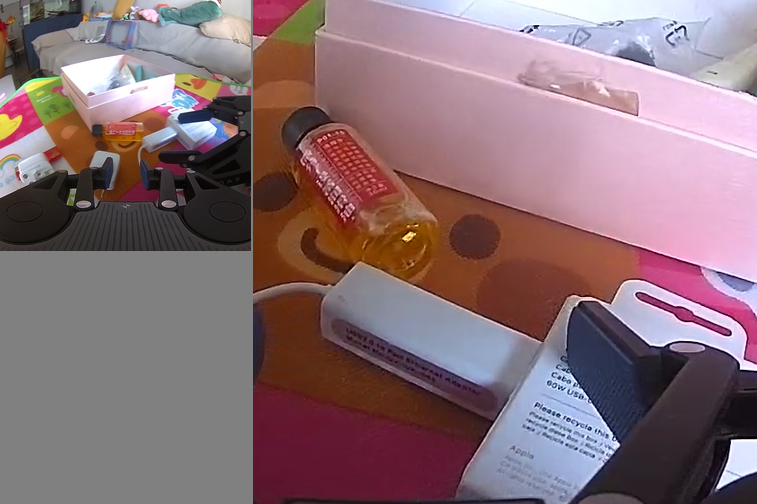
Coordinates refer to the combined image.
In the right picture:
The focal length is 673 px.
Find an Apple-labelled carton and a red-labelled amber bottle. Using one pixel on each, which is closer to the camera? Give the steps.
Apple-labelled carton: pixel (549, 413), depth ~ 14.6 cm
Red-labelled amber bottle: pixel (360, 192), depth ~ 20.6 cm
Compare the depths: 14.6 < 20.6
Closer: Apple-labelled carton
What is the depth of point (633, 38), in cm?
30.6
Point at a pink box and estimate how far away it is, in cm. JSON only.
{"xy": [585, 161], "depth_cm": 22.3}
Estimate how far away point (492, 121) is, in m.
0.230
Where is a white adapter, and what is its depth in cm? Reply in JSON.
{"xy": [423, 350], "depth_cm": 17.0}
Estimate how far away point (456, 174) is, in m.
0.249
